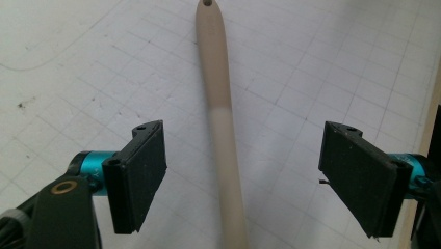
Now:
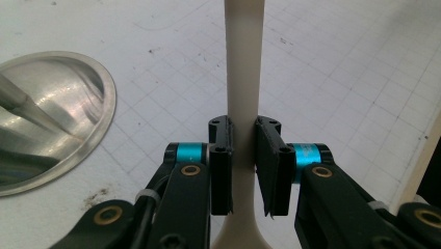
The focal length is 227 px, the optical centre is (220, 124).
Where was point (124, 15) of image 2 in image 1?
out of view
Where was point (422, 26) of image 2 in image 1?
[386, 10]
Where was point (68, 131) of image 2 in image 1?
out of view
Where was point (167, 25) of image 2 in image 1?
[48, 59]
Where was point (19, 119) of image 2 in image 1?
out of view
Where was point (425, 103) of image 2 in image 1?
[404, 122]
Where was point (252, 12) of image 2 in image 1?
moved
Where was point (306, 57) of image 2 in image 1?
[243, 78]
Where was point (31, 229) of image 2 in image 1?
out of view
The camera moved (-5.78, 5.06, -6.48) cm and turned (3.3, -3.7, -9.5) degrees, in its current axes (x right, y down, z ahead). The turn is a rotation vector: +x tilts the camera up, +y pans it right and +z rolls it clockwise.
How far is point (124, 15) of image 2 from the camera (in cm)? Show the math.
Same point in image 1: out of view, so can't triangulate
Depth ≈ 26.8 cm
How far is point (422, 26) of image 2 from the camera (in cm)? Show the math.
Same point in image 1: (386, 10)
Lens distortion: small
Without the rotation = (386, 10) rotated by (-3.3, 3.7, 9.5) degrees = (422, 51)
Parallax in y = 51 - 26 = 25 px
Pixels from centre = 51 - 124 = -73 px
Depth = (focal length * move down - pixels from centre * move ahead) / parallax = (227 * 5.06 - (-73) * (-6.48)) / 25 = (1148.62 - 473.04) / 25 = 675.58 / 25 = 27.0 cm
